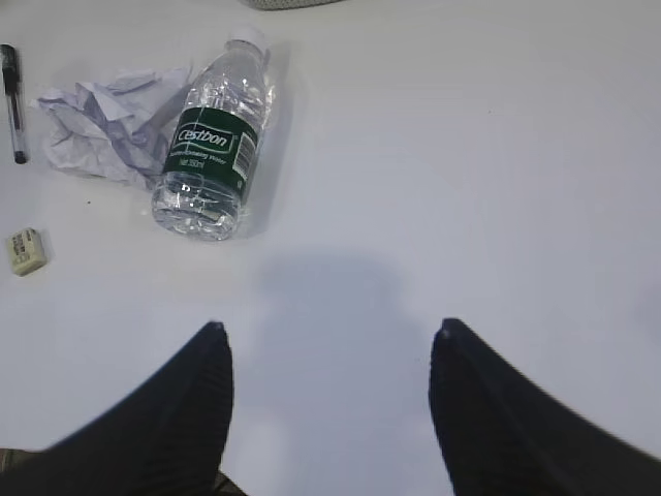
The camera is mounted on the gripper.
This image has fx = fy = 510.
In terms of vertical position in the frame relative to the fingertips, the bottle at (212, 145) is further up.
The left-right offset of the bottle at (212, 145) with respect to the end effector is 7.5 cm to the left.
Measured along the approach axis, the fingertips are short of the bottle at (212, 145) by 24.6 cm.
